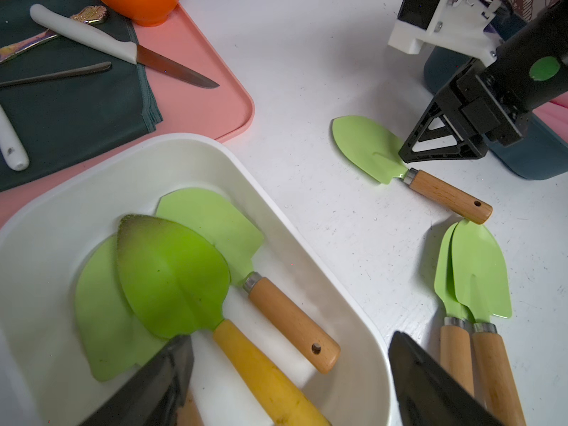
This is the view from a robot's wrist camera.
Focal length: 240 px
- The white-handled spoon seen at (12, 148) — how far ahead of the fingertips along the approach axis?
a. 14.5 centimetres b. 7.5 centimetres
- a
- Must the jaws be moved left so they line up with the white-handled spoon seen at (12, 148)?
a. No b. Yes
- b
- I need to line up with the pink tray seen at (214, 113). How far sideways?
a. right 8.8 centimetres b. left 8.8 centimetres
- b
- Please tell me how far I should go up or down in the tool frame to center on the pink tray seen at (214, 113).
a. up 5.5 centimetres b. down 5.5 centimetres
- a
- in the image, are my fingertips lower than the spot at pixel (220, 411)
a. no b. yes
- a
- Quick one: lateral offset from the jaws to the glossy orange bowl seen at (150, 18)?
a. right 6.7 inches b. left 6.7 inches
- b
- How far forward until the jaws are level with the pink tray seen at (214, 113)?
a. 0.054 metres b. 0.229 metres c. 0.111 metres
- b
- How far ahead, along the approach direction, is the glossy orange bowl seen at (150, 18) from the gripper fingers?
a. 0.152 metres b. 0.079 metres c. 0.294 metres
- c
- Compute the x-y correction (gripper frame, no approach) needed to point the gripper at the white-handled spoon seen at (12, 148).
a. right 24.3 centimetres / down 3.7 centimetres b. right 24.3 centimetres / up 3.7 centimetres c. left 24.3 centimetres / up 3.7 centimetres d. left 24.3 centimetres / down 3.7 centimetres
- c
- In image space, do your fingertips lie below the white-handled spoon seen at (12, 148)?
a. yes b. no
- a
